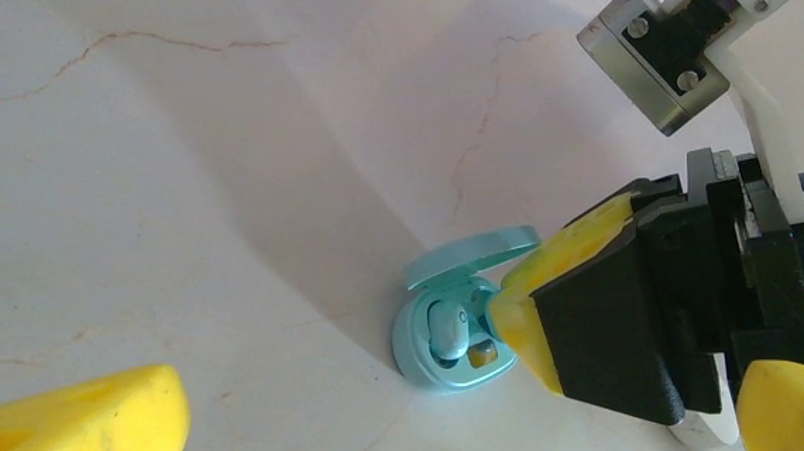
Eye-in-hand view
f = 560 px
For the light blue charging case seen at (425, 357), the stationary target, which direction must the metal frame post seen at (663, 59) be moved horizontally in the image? left
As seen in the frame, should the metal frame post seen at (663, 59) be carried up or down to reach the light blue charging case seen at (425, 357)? down
